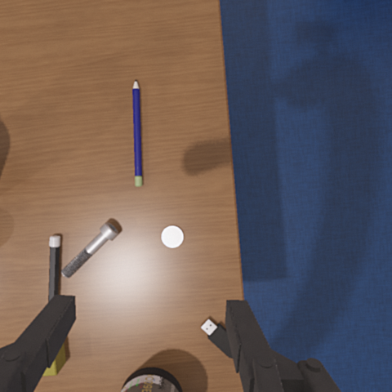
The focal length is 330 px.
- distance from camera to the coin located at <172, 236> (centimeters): 34
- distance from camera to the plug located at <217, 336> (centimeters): 34
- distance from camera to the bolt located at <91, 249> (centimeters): 33
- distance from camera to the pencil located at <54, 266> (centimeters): 34
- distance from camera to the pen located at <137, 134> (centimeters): 33
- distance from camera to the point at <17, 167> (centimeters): 34
